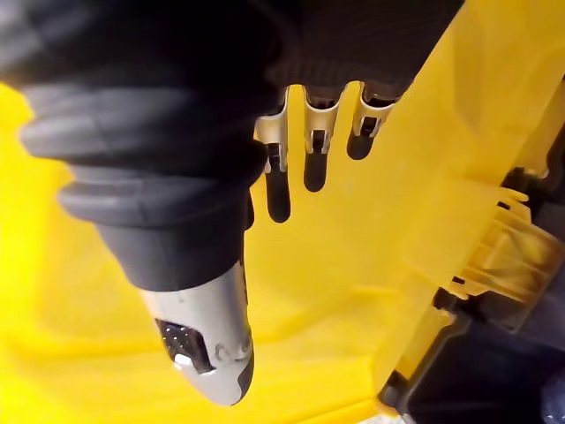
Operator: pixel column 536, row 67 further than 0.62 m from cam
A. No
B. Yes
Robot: A. No
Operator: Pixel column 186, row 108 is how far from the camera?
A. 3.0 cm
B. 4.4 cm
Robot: B. 4.4 cm
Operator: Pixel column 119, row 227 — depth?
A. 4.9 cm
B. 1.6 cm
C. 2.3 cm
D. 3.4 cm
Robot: A. 4.9 cm
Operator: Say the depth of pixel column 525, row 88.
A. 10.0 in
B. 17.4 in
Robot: A. 10.0 in
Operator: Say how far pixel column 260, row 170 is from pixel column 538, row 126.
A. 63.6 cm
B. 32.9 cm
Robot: B. 32.9 cm
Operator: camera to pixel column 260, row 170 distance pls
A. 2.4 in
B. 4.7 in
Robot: A. 2.4 in
